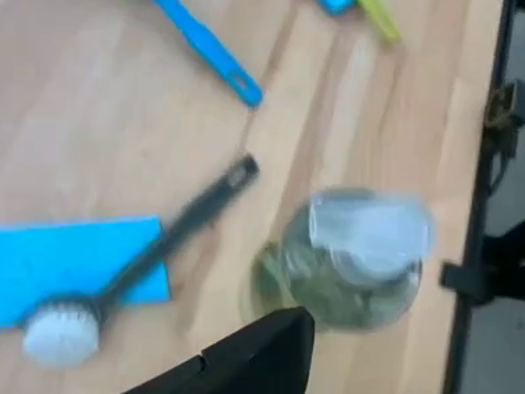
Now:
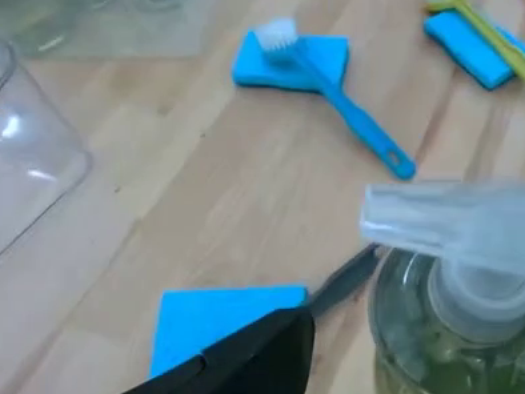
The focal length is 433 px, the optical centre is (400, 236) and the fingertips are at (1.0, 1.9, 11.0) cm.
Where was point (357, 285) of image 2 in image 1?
[213, 213]
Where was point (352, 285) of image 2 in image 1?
[208, 214]
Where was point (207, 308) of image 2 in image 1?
[40, 246]
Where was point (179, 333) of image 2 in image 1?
[8, 276]
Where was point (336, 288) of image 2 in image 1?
[194, 219]
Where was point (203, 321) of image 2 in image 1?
[38, 261]
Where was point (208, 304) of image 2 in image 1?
[41, 242]
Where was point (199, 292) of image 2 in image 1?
[27, 229]
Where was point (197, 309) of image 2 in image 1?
[28, 248]
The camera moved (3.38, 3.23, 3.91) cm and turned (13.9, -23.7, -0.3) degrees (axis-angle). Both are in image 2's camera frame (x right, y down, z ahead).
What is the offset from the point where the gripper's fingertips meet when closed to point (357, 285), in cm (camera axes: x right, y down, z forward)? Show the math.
Same point in image 1: (213, 213)
Lens distortion: small
With the camera's turn undone = (213, 213) rotated by (-13.9, 23.7, 0.3) degrees = (402, 318)
Shift in x = 402 - 357 = 45 px
Pixels from centre = 402 - 400 = 2 px
Depth = (focal length * move right - pixels from centre * move ahead) / shift = (433 * 3.38 - 2 * 3.91) / 45 = (1463.54 - 7.82) / 45 = 1455.72 / 45 = 32.3 cm
Right of the camera = (x - centre x) * depth / focal length = (357 - 400) * 32.3 / 433 = -3.2 cm
Down from the camera = (y - centre y) * depth / focal length = (285 - 236) * 32.3 / 433 = 3.7 cm
From the fingertips = (right, down, depth) - fingertips = (-3.2, 3.7, 32.3) - (1.0, 1.9, 11.0) = (-4.2, 1.8, 21.3) cm
Between the fingers? no
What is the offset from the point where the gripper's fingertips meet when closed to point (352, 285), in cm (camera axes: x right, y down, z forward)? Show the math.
Same point in image 1: (208, 214)
Lens distortion: small
With the camera's turn undone = (208, 214) rotated by (-13.9, 23.7, 0.3) degrees = (398, 318)
Shift in x = 398 - 352 = 46 px
Pixels from centre = 398 - 400 = -2 px
Depth = (focal length * move right - pixels from centre * move ahead) / shift = (433 * 3.38 - (-2) * 3.91) / 46 = (1463.54 - (-7.82)) / 46 = 1471.36 / 46 = 32.0 cm
Right of the camera = (x - centre x) * depth / focal length = (352 - 400) * 32.0 / 433 = -3.5 cm
Down from the camera = (y - centre y) * depth / focal length = (285 - 236) * 32.0 / 433 = 3.6 cm
From the fingertips = (right, down, depth) - fingertips = (-3.5, 3.6, 32.0) - (1.0, 1.9, 11.0) = (-4.5, 1.7, 21.0) cm
Between the fingers? no
